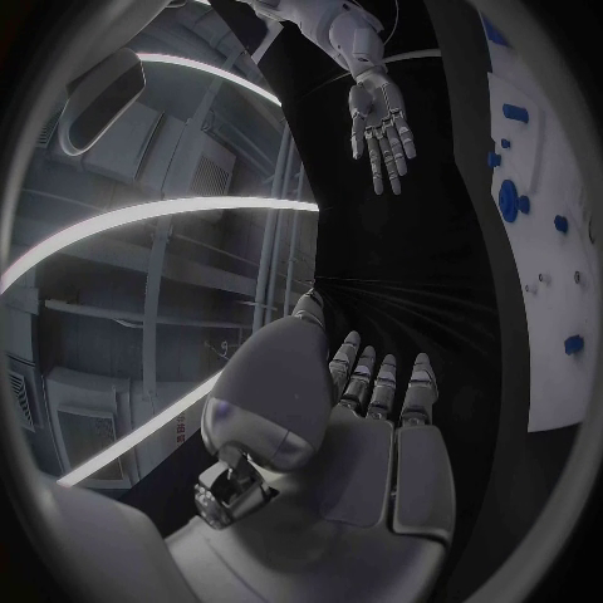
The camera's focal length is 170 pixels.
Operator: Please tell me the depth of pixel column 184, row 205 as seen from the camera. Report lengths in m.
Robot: It's about 1.15 metres away.
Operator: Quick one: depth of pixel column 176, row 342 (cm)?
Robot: 188 centimetres or so.
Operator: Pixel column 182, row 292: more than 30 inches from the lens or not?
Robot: Yes.
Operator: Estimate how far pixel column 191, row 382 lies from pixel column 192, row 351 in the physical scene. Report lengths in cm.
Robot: Around 37 centimetres.
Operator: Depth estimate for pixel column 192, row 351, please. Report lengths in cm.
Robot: 206 centimetres or so.
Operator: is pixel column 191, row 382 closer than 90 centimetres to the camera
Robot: No.
